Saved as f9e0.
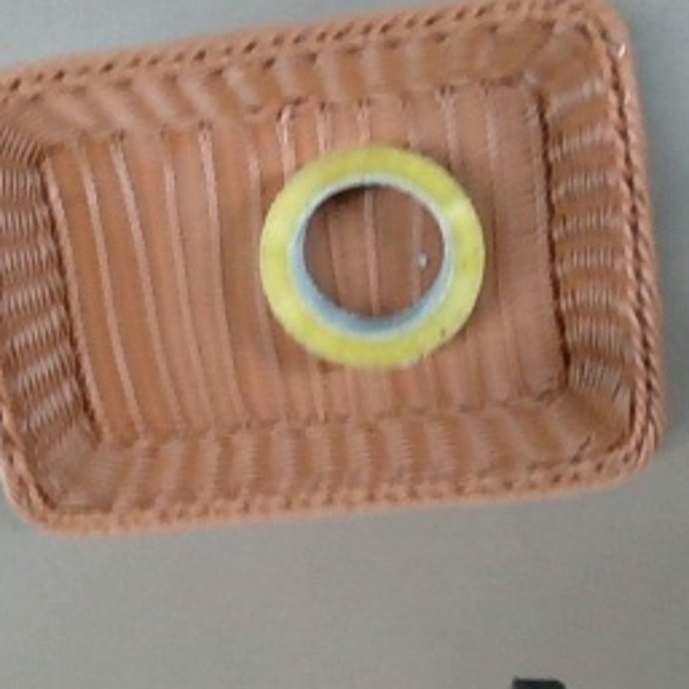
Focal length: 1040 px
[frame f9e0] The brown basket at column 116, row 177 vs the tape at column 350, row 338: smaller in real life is the tape.
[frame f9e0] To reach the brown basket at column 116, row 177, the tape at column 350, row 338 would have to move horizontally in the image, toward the left.
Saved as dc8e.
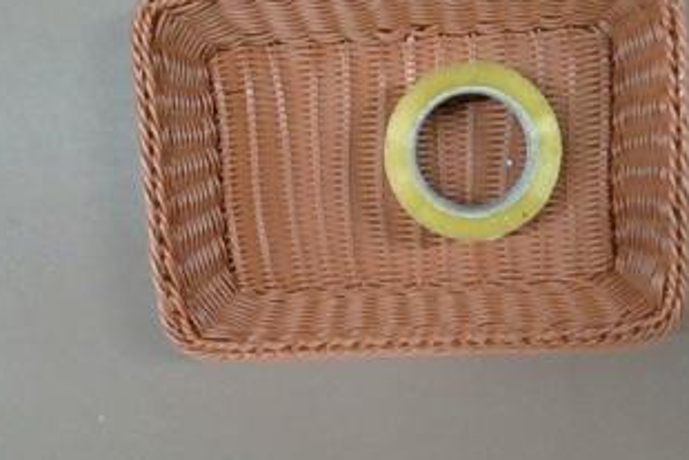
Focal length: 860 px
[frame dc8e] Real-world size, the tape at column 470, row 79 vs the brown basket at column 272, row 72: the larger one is the brown basket.
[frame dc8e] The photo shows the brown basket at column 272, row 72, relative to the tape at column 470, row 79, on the left.
